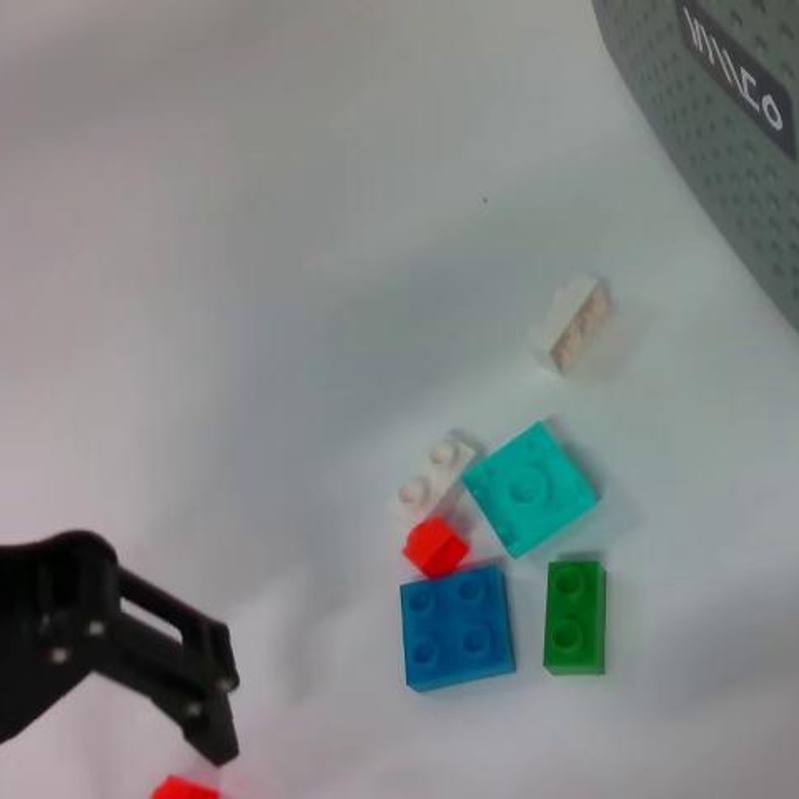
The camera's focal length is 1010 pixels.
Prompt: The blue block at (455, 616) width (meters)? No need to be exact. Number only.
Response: 0.03

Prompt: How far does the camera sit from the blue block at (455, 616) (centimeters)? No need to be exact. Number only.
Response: 30

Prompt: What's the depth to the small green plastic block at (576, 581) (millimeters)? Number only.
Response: 294

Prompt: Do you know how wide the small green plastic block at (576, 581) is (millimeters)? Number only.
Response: 17

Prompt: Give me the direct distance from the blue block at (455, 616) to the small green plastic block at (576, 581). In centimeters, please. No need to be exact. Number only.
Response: 4

